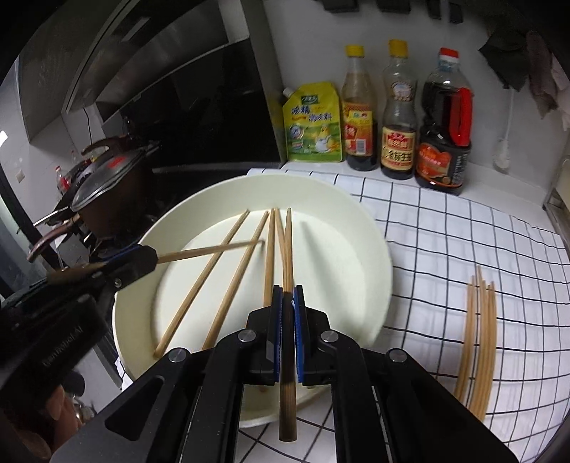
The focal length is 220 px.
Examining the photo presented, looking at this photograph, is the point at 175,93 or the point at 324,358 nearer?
the point at 324,358

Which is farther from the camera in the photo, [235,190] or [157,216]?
[157,216]

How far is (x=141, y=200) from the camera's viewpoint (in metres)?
0.32

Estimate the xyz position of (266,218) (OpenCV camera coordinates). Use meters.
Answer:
(-0.027, -0.034, 0.300)

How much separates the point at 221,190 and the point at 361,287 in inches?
8.72

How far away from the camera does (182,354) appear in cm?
6.4

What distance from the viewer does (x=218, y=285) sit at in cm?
24.2

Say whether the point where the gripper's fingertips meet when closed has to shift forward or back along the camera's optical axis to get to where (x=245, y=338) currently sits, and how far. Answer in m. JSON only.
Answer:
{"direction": "back", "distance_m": 0.052}

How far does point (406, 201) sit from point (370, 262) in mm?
161

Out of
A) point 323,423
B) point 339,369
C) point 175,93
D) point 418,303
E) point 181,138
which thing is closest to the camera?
point 339,369

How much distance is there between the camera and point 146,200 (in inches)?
13.10

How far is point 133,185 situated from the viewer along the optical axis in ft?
0.97

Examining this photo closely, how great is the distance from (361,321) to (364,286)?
3.8cm

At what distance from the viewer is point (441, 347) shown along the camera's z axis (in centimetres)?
16.3

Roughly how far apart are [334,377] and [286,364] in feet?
0.10

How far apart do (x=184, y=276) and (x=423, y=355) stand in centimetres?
29.1

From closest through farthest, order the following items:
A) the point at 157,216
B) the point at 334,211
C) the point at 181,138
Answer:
the point at 334,211
the point at 157,216
the point at 181,138

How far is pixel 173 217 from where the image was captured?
0.902ft

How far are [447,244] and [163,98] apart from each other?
0.70 meters

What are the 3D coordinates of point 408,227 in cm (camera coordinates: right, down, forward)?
(17.2, -2.2, 27.6)

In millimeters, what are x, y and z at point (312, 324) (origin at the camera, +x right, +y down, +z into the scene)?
(11, 35, 90)

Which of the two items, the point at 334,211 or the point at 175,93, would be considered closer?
the point at 334,211

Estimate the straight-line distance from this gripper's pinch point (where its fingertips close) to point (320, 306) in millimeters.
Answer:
85

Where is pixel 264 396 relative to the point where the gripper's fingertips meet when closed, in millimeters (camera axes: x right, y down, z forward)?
(-20, 92, 22)

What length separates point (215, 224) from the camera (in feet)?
1.04

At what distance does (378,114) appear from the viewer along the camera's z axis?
311mm

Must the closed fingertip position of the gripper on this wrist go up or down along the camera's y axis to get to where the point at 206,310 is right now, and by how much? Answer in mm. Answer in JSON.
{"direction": "down", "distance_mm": 37}
